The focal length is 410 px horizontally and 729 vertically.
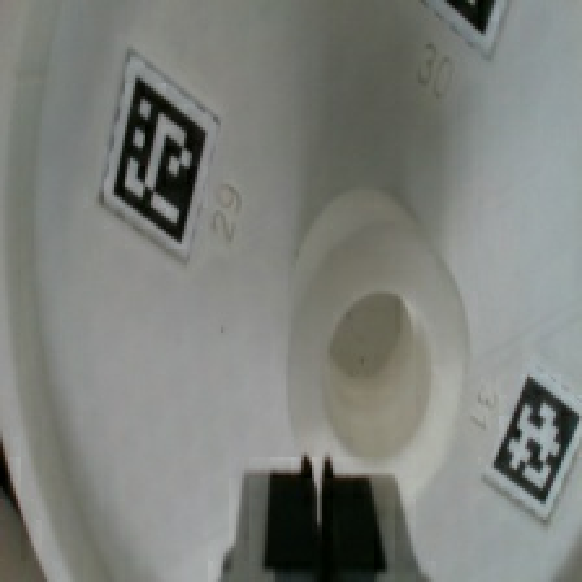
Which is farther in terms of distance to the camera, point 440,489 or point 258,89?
point 440,489

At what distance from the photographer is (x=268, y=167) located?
4.55 inches

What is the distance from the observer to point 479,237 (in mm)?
119

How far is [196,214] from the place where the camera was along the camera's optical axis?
0.118 m

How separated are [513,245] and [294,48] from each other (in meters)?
0.071

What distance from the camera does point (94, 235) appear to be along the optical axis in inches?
4.66

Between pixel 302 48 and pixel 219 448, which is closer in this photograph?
pixel 302 48

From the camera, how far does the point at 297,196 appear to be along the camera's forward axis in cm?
11.7

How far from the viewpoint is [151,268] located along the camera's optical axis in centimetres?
12.0

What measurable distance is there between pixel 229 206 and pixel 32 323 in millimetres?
60

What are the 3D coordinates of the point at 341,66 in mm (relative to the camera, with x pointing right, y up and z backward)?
(13, 33, -111)

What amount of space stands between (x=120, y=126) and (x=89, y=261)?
0.025 metres

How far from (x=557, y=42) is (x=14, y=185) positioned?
0.150 metres

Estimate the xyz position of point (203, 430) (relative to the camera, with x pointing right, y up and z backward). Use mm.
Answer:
(-29, -25, -129)

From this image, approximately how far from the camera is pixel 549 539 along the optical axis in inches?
5.36

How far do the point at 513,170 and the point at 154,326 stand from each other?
107 millimetres

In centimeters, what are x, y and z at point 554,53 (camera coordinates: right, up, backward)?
(7.0, 3.5, -11.1)

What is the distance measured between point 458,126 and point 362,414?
0.053m

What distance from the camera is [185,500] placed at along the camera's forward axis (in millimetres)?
133

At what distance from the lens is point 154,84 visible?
11.2 centimetres
